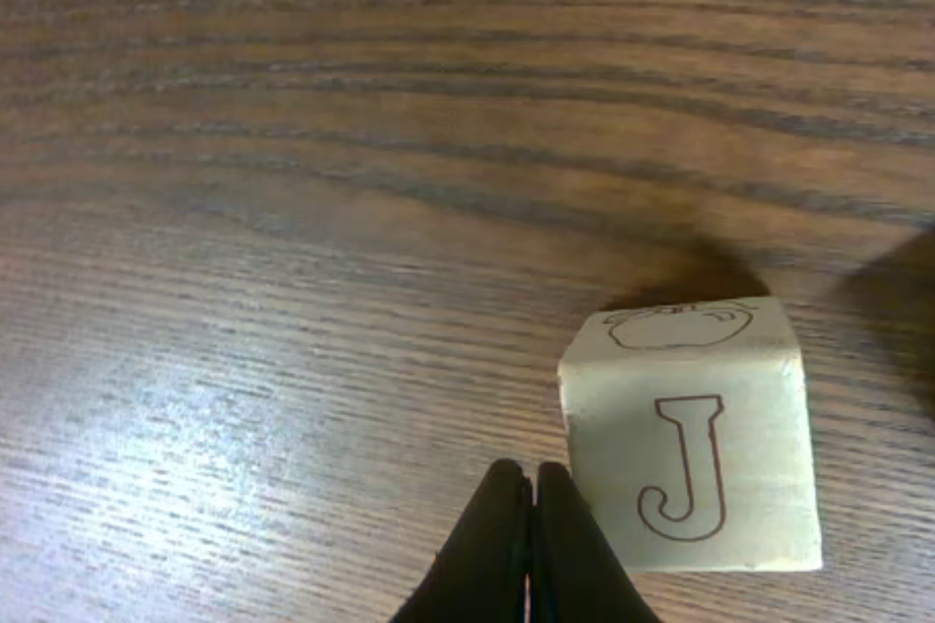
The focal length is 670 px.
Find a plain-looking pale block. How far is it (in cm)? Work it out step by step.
Position in the image: (684, 378)
Edges: (570, 455), (808, 431)
Span in the image = √((808 - 570)² + (455 - 431)²) = 239 px
Actual span ≈ 3.1 cm
Depth = focal length × actual span / span in the image = 670 × 3.1 / 239 = 8.7 cm
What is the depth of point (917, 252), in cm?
10.2
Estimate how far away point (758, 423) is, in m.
0.085
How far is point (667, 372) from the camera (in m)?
0.087
